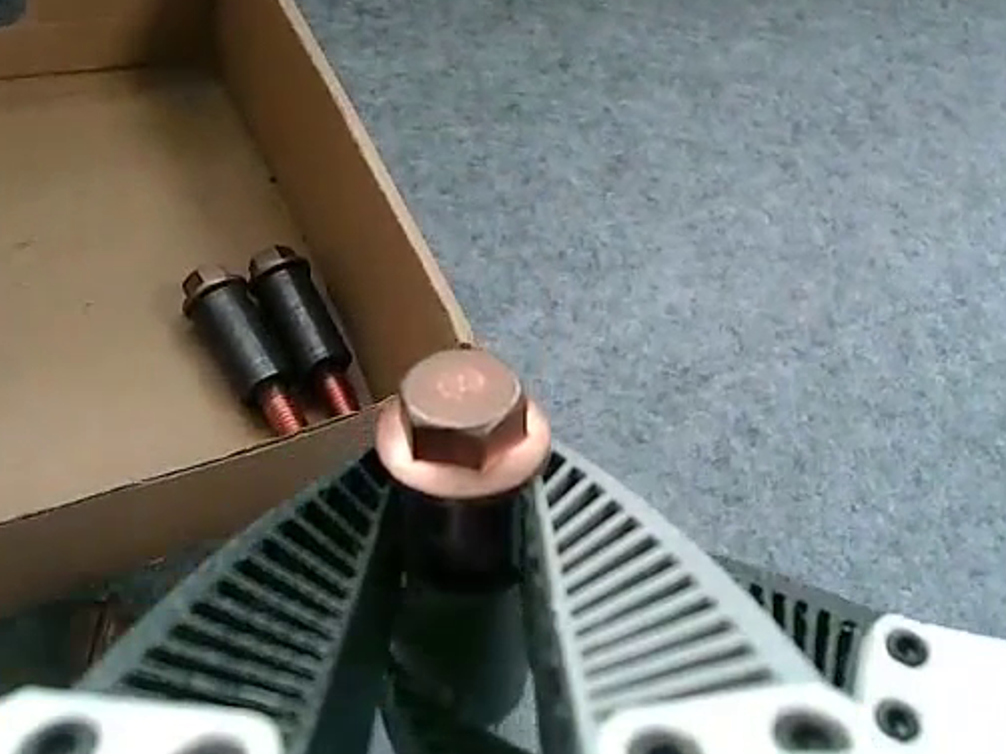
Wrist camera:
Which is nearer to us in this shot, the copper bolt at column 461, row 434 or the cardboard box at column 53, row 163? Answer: copper bolt
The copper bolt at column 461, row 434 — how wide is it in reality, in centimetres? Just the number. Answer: 1.9
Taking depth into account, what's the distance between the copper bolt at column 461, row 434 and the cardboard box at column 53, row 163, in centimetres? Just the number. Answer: 25.9
